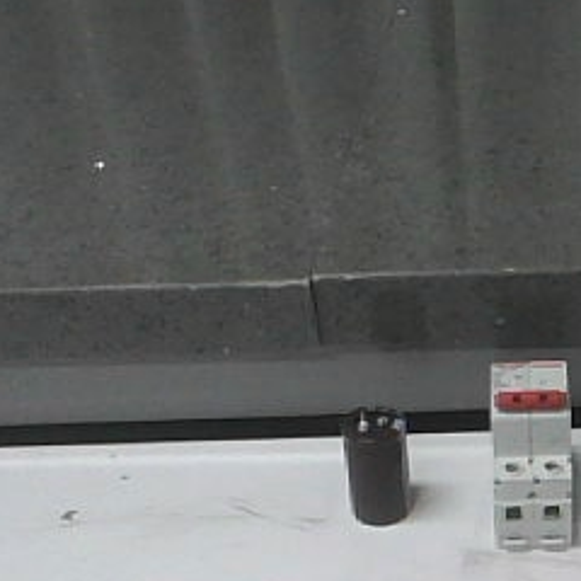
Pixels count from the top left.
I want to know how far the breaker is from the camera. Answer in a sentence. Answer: Looking through the camera, the breaker is about 51.6 cm away.
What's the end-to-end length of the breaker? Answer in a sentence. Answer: The object referred to as the breaker is roughly 8.4 cm long.
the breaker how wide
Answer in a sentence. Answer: The breaker is approximately 3.3 cm in width.
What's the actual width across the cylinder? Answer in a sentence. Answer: From the image, the width of the cylinder is estimated at 2.8 cm.
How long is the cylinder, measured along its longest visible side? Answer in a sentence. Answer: The estimate for the length of the cylinder is 5.6 cm.
